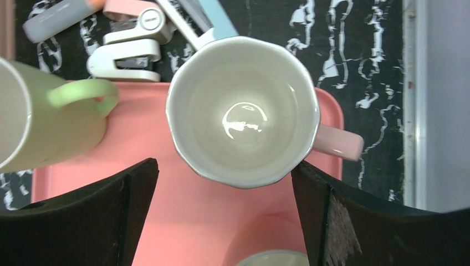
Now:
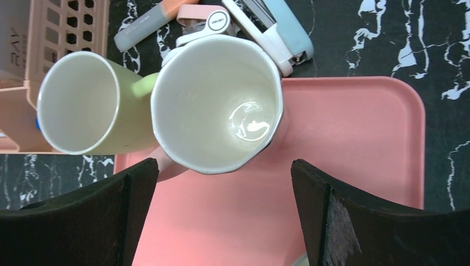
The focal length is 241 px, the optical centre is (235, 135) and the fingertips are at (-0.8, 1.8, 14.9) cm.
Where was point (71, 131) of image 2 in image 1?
out of view
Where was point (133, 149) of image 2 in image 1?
[55, 162]
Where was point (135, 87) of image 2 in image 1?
[52, 95]
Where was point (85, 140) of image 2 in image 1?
out of view
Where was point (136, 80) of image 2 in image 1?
[54, 86]
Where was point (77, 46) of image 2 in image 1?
out of view
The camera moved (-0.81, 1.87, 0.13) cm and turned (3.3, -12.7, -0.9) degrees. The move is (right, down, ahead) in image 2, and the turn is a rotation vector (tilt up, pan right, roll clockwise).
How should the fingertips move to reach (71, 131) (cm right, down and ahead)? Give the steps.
Same point in image 1: out of view, so can't triangulate
Estimated depth ≈ 20.9 cm
Right of the camera ≈ -14.4 cm
Down from the camera ≈ -0.3 cm
From the fingertips = (right, down, depth) - fingertips = (-14.4, -0.3, 20.9) - (-0.8, 1.8, 14.9) = (-13.6, -2.1, 6.0) cm
If I closed now, would that point be between the fingertips? no
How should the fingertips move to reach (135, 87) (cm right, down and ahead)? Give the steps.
Same point in image 1: (52, 95)
Lens distortion: small
Without the rotation = (52, 95) rotated by (-3.3, 12.7, 0.9) degrees = (127, 111)
Shift in y = 111 - 87 = 24 px
Pixels from centre = 111 - 135 = -24 px
Depth = (focal length · move down - pixels from centre · move ahead) / shift = (241 · 1.87 - (-24) · 0.13) / 24 = (450.67 - (-3.12)) / 24 = 453.79 / 24 = 18.9 cm
Right of the camera = (x - centre x) · depth / focal length = (135 - 235) · 18.9 / 241 = -7.8 cm
Down from the camera = (y - centre y) · depth / focal length = (87 - 135) · 18.9 / 241 = -3.8 cm
From the fingertips = (right, down, depth) - fingertips = (-7.8, -3.8, 18.9) - (-0.8, 1.8, 14.9) = (-7.0, -5.6, 4.0) cm
If I closed now, would that point be between the fingertips? no
